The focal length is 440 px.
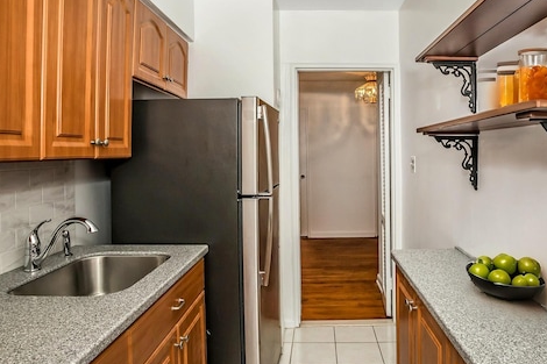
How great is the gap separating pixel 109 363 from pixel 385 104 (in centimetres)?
299

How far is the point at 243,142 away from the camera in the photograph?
212cm

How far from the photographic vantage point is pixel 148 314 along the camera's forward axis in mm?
1402

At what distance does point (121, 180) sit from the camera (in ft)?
7.19

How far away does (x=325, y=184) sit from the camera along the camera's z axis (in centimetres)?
673

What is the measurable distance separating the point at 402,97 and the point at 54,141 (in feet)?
8.58

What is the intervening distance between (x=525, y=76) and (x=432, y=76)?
1371 millimetres

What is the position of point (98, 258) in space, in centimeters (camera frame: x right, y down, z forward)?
(-79, 35, 197)

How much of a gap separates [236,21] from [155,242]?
1671mm

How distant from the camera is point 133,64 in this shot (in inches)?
81.4

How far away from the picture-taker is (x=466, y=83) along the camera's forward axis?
192 cm

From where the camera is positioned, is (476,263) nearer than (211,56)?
Yes

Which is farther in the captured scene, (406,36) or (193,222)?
(406,36)

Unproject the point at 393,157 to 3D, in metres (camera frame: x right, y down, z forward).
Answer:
(0.94, -0.19, 3.45)

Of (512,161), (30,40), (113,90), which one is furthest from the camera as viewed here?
(113,90)

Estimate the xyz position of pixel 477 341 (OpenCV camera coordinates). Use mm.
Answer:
(512, 400, 1104)

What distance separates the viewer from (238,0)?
3.03 m

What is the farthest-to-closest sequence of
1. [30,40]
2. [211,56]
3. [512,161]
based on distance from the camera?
[211,56], [512,161], [30,40]

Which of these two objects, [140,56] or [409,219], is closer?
[140,56]

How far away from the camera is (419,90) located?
2.86 meters

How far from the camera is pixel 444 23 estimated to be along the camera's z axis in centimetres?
232

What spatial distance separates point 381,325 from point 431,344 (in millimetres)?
2114

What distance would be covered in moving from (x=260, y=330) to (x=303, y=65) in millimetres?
2060
